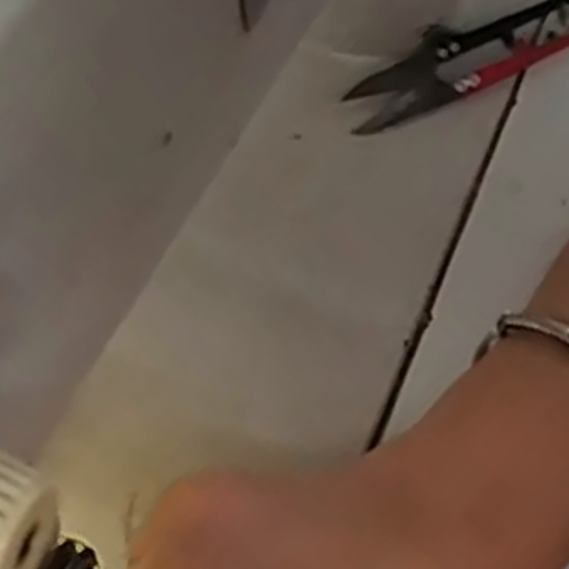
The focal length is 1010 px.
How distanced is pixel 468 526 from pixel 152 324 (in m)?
0.13

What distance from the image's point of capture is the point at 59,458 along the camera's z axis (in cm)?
31.2

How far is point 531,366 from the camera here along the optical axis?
271 millimetres

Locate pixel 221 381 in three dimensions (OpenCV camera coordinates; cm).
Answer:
(-2.0, 3.1, 32.6)

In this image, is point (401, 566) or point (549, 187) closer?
point (401, 566)

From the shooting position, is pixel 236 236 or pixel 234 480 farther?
pixel 236 236

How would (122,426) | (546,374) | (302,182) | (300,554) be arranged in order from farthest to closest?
1. (302,182)
2. (122,426)
3. (546,374)
4. (300,554)

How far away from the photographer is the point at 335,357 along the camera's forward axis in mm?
327

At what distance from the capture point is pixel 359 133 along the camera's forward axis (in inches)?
14.45

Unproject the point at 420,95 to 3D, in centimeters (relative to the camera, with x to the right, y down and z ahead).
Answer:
(4.9, -6.9, 37.3)

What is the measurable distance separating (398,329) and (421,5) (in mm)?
118

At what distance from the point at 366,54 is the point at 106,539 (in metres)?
0.20

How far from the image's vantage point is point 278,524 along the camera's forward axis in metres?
0.24

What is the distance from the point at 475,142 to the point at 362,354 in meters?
0.09

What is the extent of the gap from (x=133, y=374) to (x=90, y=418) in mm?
20

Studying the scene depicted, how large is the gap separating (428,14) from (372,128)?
0.04 metres

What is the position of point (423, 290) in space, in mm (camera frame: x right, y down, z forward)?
(46, 2, 338)

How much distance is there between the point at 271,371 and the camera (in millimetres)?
325

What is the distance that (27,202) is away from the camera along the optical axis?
12.6cm

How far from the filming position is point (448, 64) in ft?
1.23

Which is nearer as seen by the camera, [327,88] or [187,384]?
[187,384]

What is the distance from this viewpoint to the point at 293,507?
24.9cm

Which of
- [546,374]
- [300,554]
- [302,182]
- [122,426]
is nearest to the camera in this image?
[300,554]
